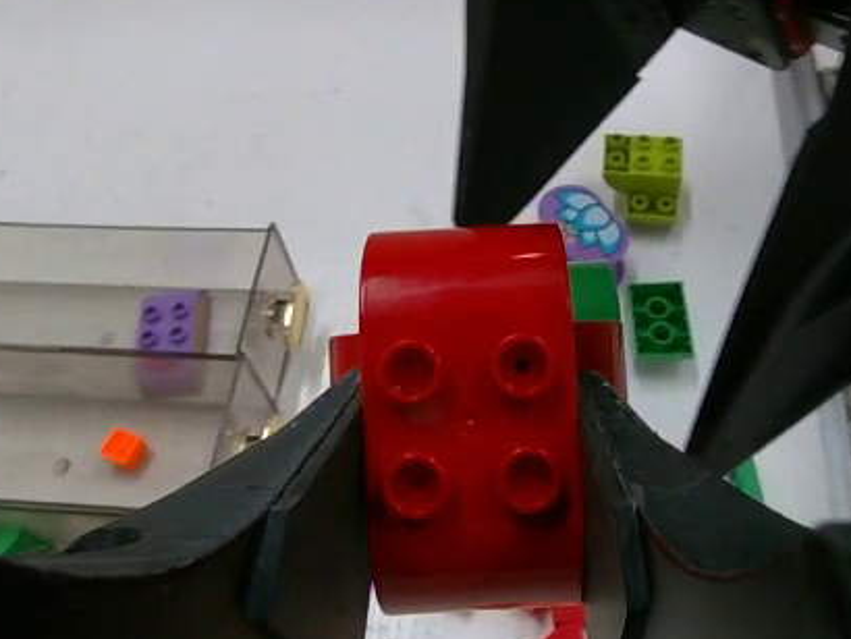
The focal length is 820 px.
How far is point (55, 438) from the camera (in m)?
0.440
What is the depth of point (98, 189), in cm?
53.5
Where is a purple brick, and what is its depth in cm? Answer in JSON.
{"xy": [175, 318], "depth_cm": 45.4}
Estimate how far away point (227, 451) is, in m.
0.375
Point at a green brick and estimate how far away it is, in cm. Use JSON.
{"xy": [659, 312], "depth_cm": 45.5}
